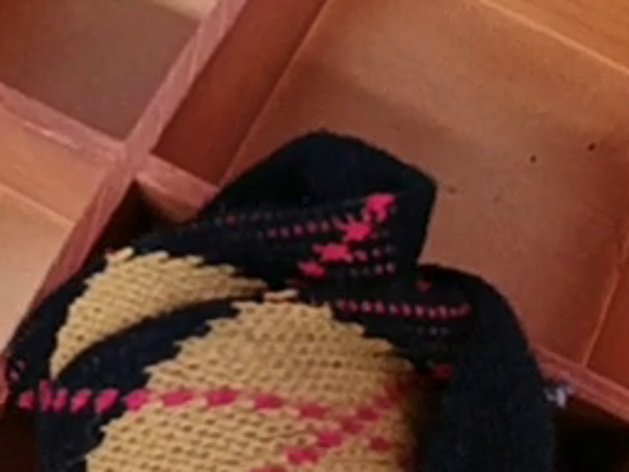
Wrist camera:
**Find the distance between point (180, 158) and the camera. [mm]**
about 128 mm

**Point (136, 453) closer than 100 mm to the lens?**
yes

**How far away does point (256, 104) sit from the point where this was shot, in mm?**
about 158 mm

**From this vantage point, how far off is point (1, 168), in mm?**
about 144 mm

**What distance separates point (610, 406) from the camera, in mm?**
about 106 mm

